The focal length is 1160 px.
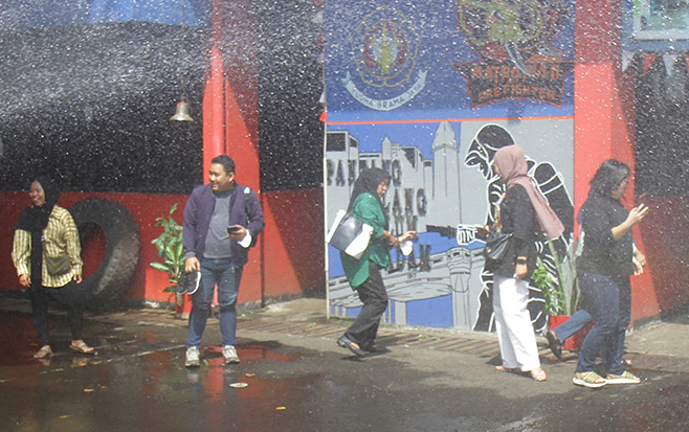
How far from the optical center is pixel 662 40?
970 centimetres

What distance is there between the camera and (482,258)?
10.7m

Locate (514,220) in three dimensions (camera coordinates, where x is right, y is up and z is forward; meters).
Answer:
(1.34, -0.04, 9.16)

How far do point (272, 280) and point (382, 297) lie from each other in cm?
321

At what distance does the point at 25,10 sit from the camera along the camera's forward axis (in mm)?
13178

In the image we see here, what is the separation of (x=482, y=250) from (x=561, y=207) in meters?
0.87

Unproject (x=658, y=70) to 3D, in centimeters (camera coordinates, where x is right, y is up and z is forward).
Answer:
(265, 122, 992)

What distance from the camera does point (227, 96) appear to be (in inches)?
479

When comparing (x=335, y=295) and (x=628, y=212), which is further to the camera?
(x=335, y=295)

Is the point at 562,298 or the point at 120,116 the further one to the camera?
the point at 120,116

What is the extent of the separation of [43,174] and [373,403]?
7249mm

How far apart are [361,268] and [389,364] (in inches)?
33.6

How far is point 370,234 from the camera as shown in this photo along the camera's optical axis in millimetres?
9789

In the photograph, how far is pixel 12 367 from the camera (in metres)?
10.0

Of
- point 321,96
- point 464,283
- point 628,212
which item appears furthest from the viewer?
point 321,96

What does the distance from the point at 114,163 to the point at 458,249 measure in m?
4.84

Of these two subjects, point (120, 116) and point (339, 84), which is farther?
point (120, 116)

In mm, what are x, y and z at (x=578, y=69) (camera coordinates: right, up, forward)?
(1982, 1235, 9949)

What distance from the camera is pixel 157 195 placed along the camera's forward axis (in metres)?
13.2

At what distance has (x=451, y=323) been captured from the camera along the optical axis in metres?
11.0

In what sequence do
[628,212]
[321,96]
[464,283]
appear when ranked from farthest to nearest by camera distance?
1. [321,96]
2. [464,283]
3. [628,212]

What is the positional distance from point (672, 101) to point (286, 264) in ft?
15.1

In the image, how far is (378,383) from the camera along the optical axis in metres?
9.04
